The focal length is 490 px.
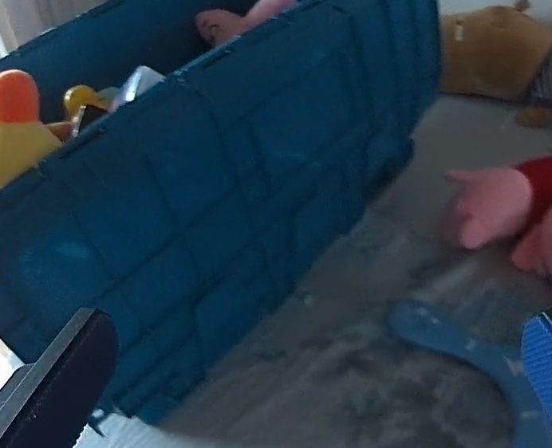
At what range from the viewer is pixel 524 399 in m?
0.37

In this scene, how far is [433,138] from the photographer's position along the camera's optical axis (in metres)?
0.71

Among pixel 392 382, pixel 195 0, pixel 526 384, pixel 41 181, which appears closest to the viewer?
pixel 41 181

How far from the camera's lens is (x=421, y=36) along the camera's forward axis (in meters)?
0.51

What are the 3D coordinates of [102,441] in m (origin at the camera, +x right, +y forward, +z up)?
(-0.184, 0.457, -0.230)

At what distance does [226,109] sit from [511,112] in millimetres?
576

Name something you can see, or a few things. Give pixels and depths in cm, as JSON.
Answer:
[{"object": "blue boomerang toy", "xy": [491, 367], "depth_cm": 41.3}, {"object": "blue crate", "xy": [203, 198], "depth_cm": 34.2}]

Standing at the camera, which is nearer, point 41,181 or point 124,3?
point 41,181

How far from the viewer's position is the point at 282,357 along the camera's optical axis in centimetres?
49.5

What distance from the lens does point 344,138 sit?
443 millimetres

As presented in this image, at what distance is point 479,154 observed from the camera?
0.66 m

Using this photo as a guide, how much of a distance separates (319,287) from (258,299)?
0.477 feet

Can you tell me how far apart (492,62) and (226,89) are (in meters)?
0.53

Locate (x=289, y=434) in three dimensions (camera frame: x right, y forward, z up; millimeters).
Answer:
(10, 428, -197)

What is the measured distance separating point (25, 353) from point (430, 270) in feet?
1.37

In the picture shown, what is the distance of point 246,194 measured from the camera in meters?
0.37

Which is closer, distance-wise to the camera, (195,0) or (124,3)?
(124,3)

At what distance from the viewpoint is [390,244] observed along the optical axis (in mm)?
574
